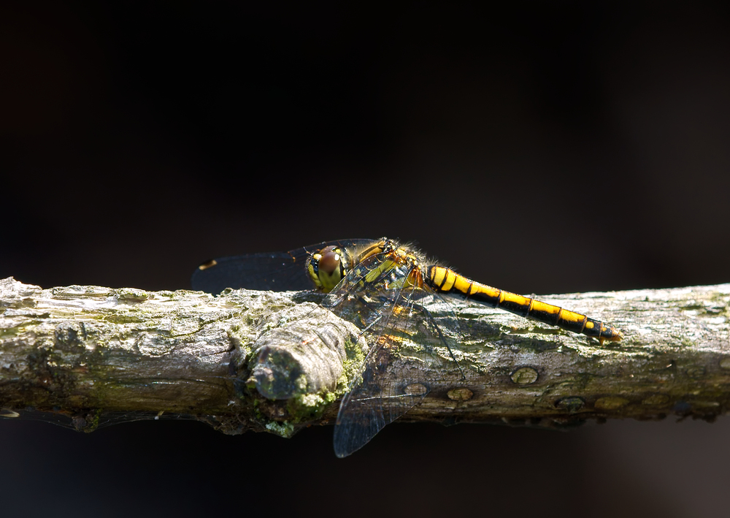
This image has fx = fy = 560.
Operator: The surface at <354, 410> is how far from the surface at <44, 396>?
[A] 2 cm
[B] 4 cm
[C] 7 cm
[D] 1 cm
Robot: A
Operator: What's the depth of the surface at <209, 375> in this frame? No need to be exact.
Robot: 4 cm
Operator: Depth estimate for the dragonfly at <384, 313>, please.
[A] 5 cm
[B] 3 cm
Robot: A
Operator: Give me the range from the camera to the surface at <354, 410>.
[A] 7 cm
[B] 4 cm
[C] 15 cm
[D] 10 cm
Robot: B
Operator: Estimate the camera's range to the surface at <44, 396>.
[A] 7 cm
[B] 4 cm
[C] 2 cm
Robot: B
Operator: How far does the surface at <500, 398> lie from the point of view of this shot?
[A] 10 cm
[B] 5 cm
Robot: B
